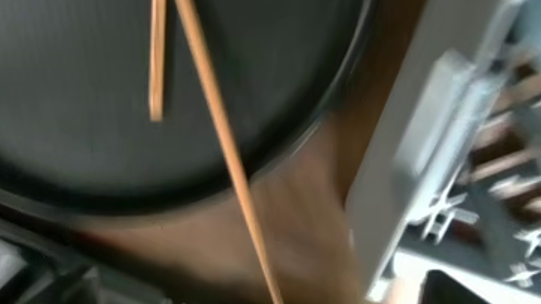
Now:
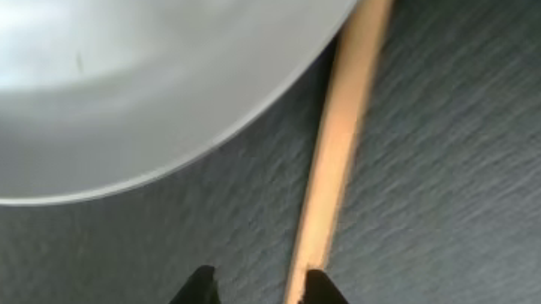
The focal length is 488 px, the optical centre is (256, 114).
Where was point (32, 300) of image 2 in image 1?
[38, 65]
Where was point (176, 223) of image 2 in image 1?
[106, 4]
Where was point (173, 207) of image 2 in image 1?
out of view
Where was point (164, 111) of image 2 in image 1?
out of view
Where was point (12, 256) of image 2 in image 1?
[30, 38]
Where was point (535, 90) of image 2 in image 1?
out of view
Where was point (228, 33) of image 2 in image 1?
out of view
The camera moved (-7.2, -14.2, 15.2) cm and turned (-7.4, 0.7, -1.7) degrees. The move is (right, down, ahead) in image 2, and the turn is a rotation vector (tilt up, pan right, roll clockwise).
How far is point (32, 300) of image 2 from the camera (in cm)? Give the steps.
Match in image 1: (38, 65)
Lens distortion: small
With the camera's turn undone = (38, 65) rotated by (7.4, -0.7, 1.7) degrees = (28, -7)
Parallax in y = -7 - 300 = -307 px
Pixels from centre = -7 - 114 = -121 px
Depth = (focal length · move down - pixels from centre · move ahead) / parallax = (488 · (-14.2) - (-121) · 15.2) / (-307) = (-6929.6 - (-1839.2)) / (-307) = -5090.4 / (-307) = 16.6 cm
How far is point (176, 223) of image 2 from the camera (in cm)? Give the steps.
Match in image 1: (106, 4)
Lens distortion: small
With the camera's turn undone = (106, 4) rotated by (7.4, -0.7, 1.7) degrees = (98, -70)
Parallax in y = -70 - 223 = -293 px
Pixels from centre = -70 - 114 = -184 px
Depth = (focal length · move down - pixels from centre · move ahead) / parallax = (488 · (-14.2) - (-184) · 15.2) / (-293) = (-6929.6 - (-2796.8)) / (-293) = -4132.8 / (-293) = 14.1 cm
